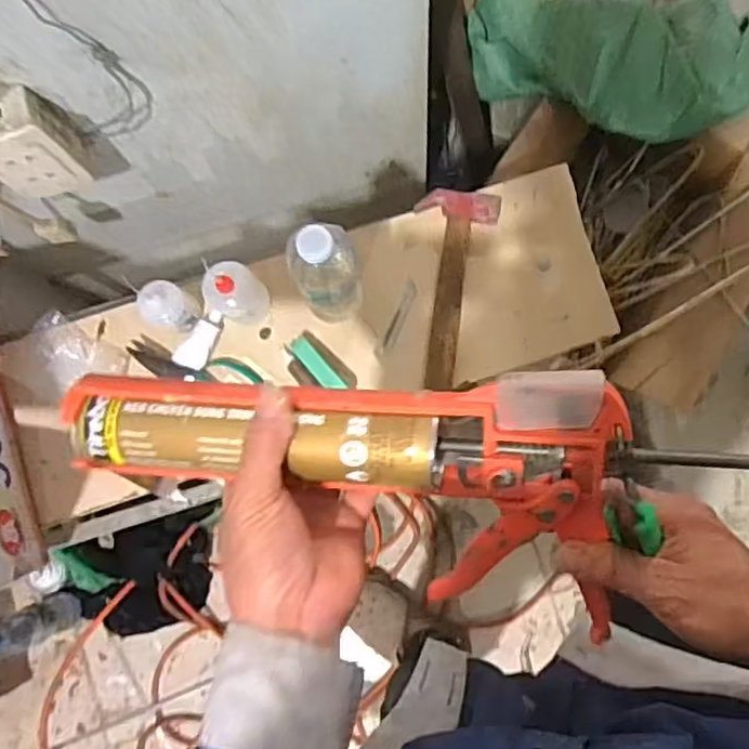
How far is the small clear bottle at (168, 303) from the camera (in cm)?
76.3
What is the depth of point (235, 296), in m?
0.731
